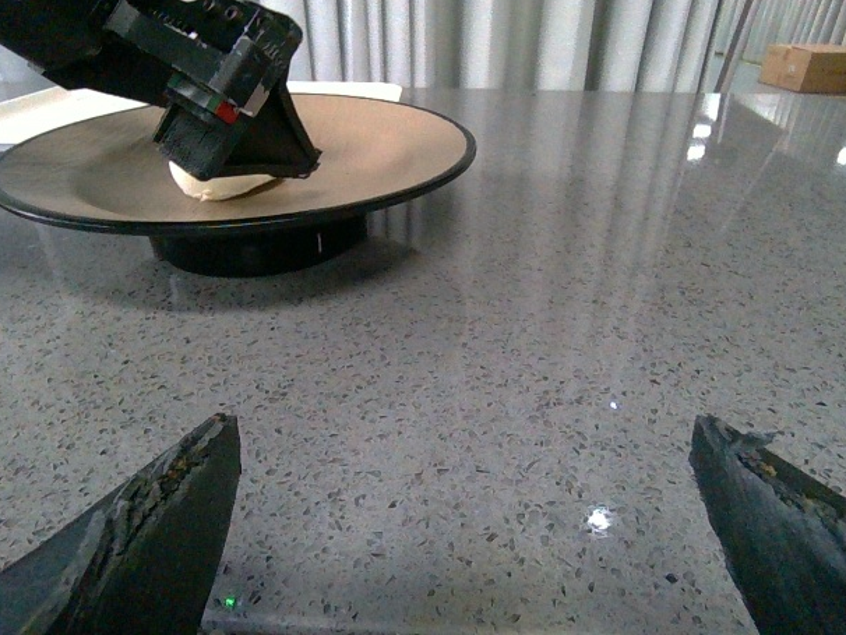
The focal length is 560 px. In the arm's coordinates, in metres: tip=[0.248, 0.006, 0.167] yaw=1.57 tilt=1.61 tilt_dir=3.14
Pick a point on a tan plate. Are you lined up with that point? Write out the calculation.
Tan plate: at (91, 175)
Going straight down, the gripper lands at: (451, 605)
Offset right in the image ≈ -0.168 m
Offset up in the image ≈ 0.197 m
Image right, in the arm's axes = (cos(yaw), sin(yaw)) = (cos(1.57), sin(1.57)) = (0.001, 1.000)
Image up, in the arm's axes = (-sin(yaw), cos(yaw)) = (-1.000, 0.001)
Move = offset right · image right + offset up · image up = -0.168 · (0.001, 1.000) + 0.197 · (-1.000, 0.001) = (-0.197, -0.168) m
Goal = tip + move = (0.248, 0.006) + (-0.197, -0.168) = (0.051, -0.162) m
Distance to move = √((-0.197)² + (-0.168)²) = 0.259 m
Lined up (within 0.02 m)? 0.259 ≥ 0.02, so no
